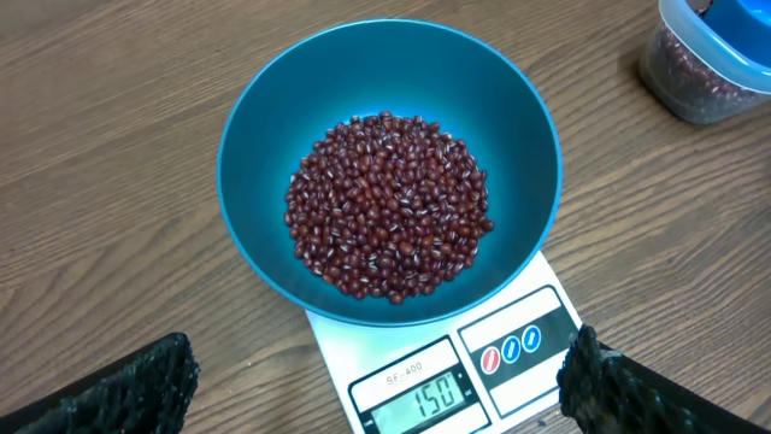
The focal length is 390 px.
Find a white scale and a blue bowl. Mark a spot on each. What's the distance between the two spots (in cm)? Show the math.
White scale: at (453, 375), depth ~ 23.1 cm
Blue bowl: at (405, 66), depth ~ 23.9 cm
Offset across the image ~ 18.8 cm
Depth offset = 23.9 - 23.1 = 0.8 cm
Total distance = sqrt(offset across the image**2 + depth offset**2) = sqrt(18.8**2 + 0.8**2) = 18.8 cm
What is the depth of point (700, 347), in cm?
25.0
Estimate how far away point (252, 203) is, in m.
0.210
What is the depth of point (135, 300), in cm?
27.0
